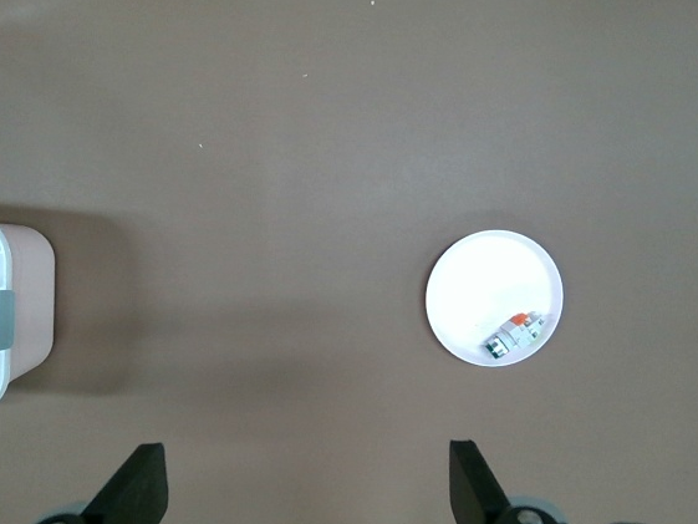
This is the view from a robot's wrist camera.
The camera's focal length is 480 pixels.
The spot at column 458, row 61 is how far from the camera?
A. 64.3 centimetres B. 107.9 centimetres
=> A
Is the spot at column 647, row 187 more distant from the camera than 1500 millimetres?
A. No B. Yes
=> A
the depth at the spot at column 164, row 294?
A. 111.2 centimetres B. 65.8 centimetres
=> B
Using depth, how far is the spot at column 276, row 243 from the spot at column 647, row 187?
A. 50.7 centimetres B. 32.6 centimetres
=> A
